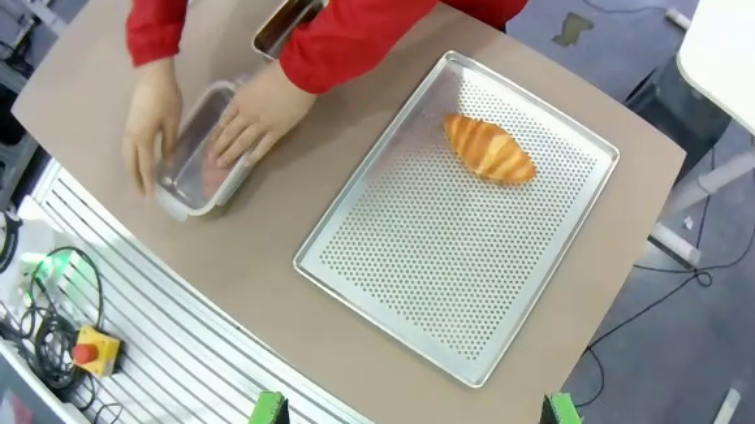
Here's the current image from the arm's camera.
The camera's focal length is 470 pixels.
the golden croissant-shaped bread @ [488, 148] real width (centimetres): 7.2
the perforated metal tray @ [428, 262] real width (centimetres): 31.1
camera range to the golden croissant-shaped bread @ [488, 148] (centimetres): 61.2
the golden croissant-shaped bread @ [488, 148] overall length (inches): 5.7
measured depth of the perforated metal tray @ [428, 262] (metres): 0.639
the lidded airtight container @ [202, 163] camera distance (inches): 25.4
